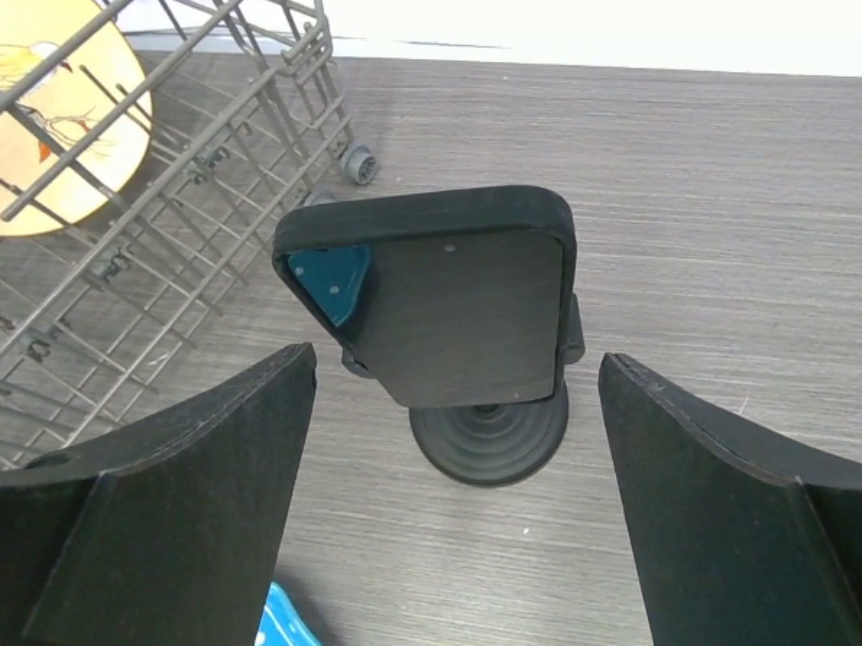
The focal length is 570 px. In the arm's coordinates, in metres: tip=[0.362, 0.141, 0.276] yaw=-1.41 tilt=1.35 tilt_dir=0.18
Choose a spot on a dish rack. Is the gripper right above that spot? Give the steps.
Dish rack: pixel (104, 298)
Where the gripper would land: (504, 500)
Gap right in the picture ≈ -0.326 m
Gap up in the picture ≈ 0.160 m
Picture right, in the arm's axes = (cos(yaw), sin(yaw)) = (cos(-1.41), sin(-1.41)) = (0.160, -0.987)
Picture up, in the arm's axes = (-sin(yaw), cos(yaw)) = (0.987, 0.160)
Move = gap right · picture right + gap up · picture up = -0.326 · (0.160, -0.987) + 0.160 · (0.987, 0.160) = (0.106, 0.347) m
New position = tip + move = (0.362, 0.141) + (0.106, 0.347) = (0.468, 0.488) m
Distance to move = √(0.106² + 0.347²) = 0.363 m
Lined up (within 0.02 m)? 0.363 ≥ 0.02, so no
